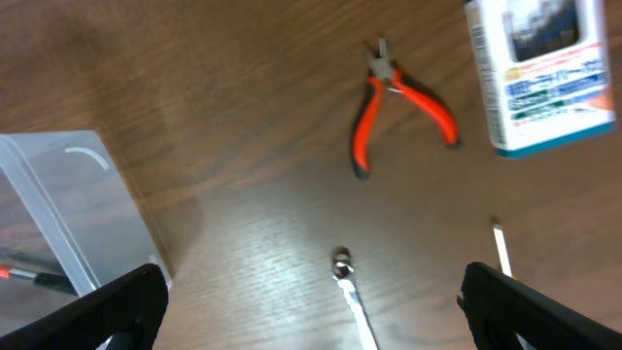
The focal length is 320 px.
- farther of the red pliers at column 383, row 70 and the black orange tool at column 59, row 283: the black orange tool
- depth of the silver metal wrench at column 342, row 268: 0.292 meters
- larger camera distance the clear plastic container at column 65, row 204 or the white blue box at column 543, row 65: the clear plastic container
